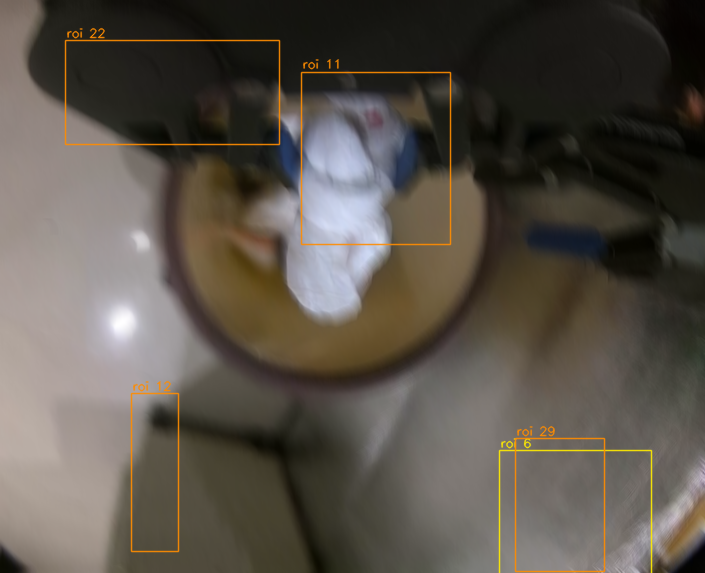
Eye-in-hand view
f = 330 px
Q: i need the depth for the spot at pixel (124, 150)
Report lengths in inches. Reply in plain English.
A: It's roughly 21.4 inches from the lens.
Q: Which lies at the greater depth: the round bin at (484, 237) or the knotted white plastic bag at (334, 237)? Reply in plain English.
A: The round bin is further.
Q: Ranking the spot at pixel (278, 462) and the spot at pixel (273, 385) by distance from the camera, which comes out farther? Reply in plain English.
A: The more distant is the spot at pixel (278, 462).
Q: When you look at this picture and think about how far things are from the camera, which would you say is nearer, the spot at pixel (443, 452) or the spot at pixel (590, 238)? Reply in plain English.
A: The spot at pixel (590, 238), I think.
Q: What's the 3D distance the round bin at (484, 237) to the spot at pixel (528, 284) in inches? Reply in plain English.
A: I get 3.6 inches.
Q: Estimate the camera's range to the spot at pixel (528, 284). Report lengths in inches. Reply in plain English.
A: Somewhere near 11.6 inches.
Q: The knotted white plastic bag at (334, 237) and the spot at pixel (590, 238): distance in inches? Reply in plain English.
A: Somewhere around 6.0 inches.
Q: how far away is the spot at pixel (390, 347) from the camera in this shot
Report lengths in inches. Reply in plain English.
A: 10.4 inches.
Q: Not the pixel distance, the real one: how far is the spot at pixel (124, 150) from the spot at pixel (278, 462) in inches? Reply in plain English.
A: 31.4 inches
